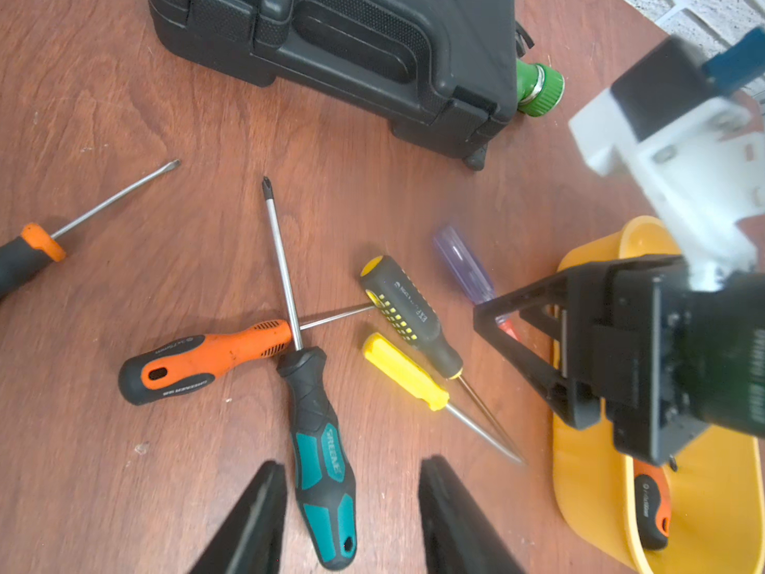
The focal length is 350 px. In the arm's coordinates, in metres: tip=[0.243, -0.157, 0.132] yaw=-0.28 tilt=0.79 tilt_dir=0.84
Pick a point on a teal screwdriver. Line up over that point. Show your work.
Teal screwdriver: pixel (315, 413)
Where the gripper would land: (271, 409)
Gap right in the picture ≈ 0.020 m
Gap up in the picture ≈ 0.000 m
Picture right, in the arm's axes = (cos(yaw), sin(yaw)) = (cos(-0.28), sin(-0.28)) = (0.961, -0.276)
Picture up, in the arm's axes = (-sin(yaw), cos(yaw)) = (0.276, 0.961)
Move = gap right * picture right + gap up * picture up = 0.020 * (0.961, -0.276) + 0.000 * (0.276, 0.961) = (0.019, -0.006) m
Goal = tip + move = (0.243, -0.157) + (0.019, -0.006) = (0.262, -0.163) m
Length of the move = sqrt(0.019^2 + (-0.006)^2) = 0.01992 m
Lined up to begin with (within 0.02 m)? 0.01992 < 0.02, so yes
